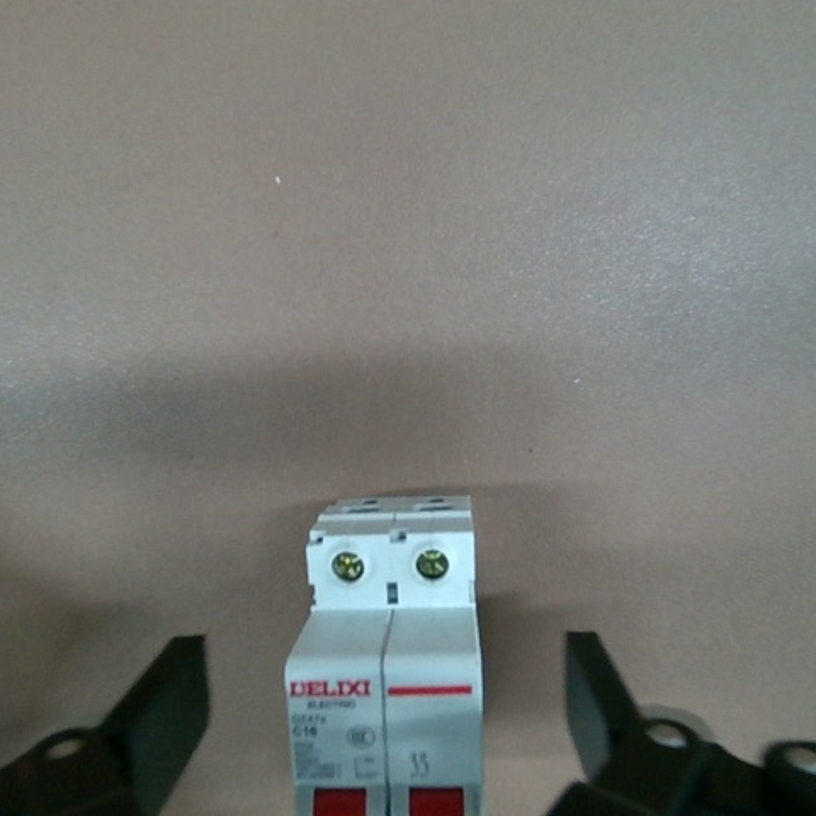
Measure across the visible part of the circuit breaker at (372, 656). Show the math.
Physical span ≈ 3.8 cm
Endpoints: (287, 658), (481, 654)
Span in pixels = √((481 − 287)² + (658 − 654)²) = 194 px
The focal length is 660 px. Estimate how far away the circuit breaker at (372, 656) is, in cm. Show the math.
Distance = focal length × physical span ÷ span in pixels = 660 × 3.8 ÷ 194 = 12.9 cm
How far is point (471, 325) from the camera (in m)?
0.182
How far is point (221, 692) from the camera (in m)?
0.196
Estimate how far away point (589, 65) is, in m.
0.173
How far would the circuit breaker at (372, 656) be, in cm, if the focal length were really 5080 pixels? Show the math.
Distance = focal length × physical span ÷ span in pixels = 5080 × 3.8 ÷ 194 = 99.5 cm
